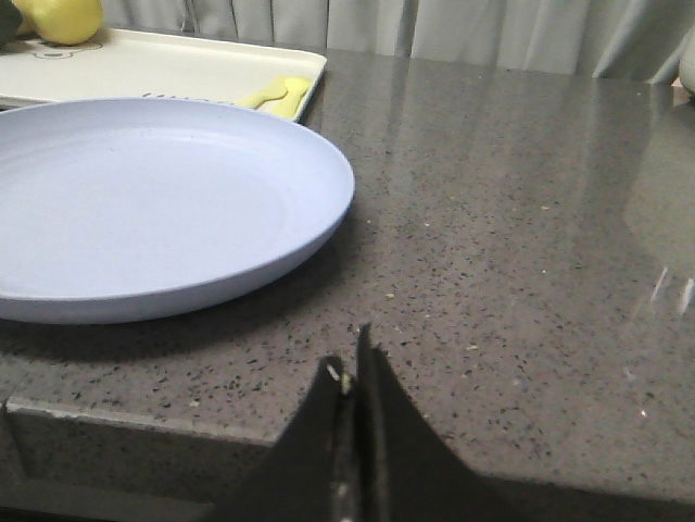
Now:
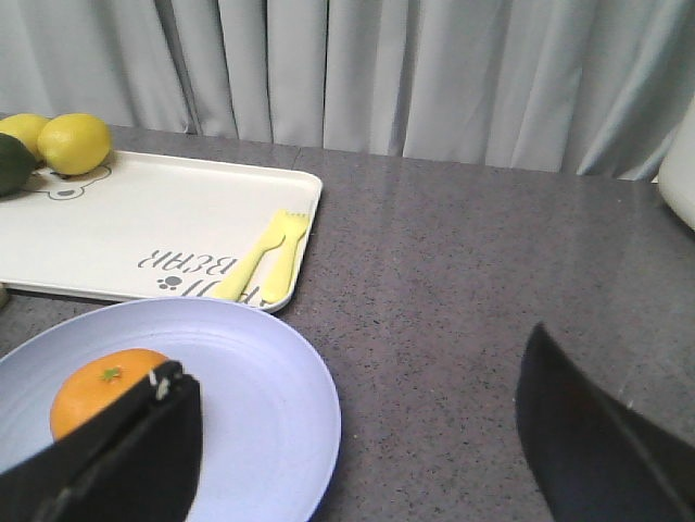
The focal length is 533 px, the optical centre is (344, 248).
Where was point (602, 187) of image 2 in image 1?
[619, 86]
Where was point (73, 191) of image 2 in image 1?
[61, 54]
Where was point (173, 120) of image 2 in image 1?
[169, 18]
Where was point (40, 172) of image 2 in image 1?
[28, 42]
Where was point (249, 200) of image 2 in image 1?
[248, 70]
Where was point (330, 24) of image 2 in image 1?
out of view
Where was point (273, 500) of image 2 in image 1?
[276, 252]
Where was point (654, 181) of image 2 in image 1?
[674, 83]
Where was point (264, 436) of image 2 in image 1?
[265, 214]
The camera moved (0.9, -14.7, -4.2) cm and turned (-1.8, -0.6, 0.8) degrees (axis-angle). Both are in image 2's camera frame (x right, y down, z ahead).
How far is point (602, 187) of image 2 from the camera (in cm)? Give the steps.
Same point in image 1: (619, 86)
Lens distortion: small
Corrected for the turn = (619, 86) rotated by (1.8, 0.6, -0.8) degrees = (627, 63)
Shift in y = 63 − 187 = -124 px
Pixels from centre = 63 − 248 = -185 px
Depth = (focal length × move down − pixels from centre × move ahead) / shift = (533 × (-14.7) − (-185) × (-4.2)) / (-124) = (-7835.1 − 777) / (-124) = -8612.1 / (-124) = 69.5 cm
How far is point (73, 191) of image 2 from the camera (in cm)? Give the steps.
Same point in image 1: (61, 54)
Lens distortion: small
Corrected for the turn = (61, 54) rotated by (1.8, 0.6, -0.8) degrees = (62, 40)
Shift in y = 40 − 191 = -151 px
Pixels from centre = 40 − 248 = -208 px
Depth = (focal length × move down − pixels from centre × move ahead) / shift = (533 × (-14.7) − (-208) × (-4.2)) / (-151) = (-7835.1 − 873.6) / (-151) = -8708.7 / (-151) = 57.7 cm
